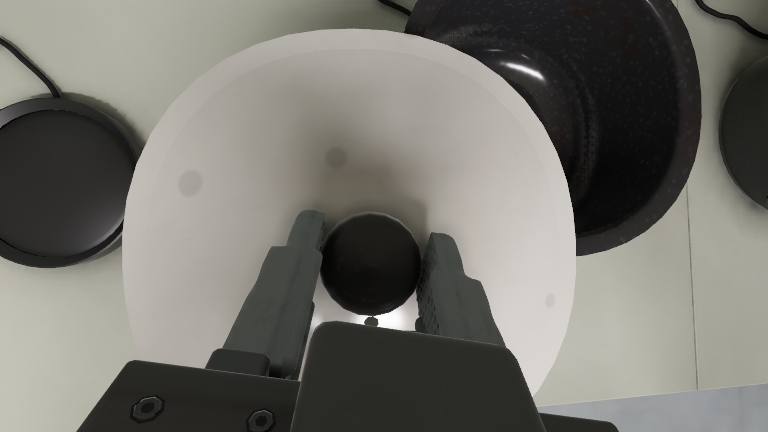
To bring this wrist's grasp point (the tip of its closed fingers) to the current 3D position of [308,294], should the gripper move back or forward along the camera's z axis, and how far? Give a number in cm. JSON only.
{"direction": "back", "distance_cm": 5.2}

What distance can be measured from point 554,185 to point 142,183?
0.708ft

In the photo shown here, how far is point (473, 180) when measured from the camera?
186mm

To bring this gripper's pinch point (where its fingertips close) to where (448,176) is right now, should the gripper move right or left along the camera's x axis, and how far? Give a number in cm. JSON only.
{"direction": "right", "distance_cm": 3.6}

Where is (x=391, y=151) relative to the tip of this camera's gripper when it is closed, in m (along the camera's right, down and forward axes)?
(0.008, -0.045, 0.020)

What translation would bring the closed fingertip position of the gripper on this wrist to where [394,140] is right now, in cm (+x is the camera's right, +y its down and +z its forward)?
(1.0, -5.1, 2.2)

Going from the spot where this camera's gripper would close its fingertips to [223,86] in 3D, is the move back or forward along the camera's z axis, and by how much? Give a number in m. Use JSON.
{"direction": "forward", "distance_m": 0.029}

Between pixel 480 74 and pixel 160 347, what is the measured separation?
0.712 feet

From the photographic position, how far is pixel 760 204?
0.500m

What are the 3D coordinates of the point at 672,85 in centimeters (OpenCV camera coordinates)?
(23.2, -10.5, 29.9)

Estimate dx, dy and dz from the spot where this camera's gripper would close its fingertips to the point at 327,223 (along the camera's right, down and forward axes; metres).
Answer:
(-0.021, -0.011, 0.014)

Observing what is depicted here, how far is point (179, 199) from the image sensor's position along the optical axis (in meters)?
0.179

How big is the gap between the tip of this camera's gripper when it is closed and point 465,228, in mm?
51

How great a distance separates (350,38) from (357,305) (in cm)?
13.9

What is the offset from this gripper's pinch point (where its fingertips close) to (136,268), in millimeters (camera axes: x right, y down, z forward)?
(-117, 11, 25)

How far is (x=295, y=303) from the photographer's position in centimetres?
10.0

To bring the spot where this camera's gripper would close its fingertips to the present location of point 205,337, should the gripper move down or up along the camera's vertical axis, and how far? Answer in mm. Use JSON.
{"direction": "down", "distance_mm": 43}

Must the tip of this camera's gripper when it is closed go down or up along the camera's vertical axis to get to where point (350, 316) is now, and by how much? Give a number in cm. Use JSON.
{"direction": "down", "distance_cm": 3.2}

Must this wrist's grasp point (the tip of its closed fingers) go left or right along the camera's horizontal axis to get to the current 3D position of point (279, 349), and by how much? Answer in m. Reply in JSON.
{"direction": "left", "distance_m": 0.019}

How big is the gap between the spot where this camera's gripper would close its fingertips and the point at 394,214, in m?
0.025
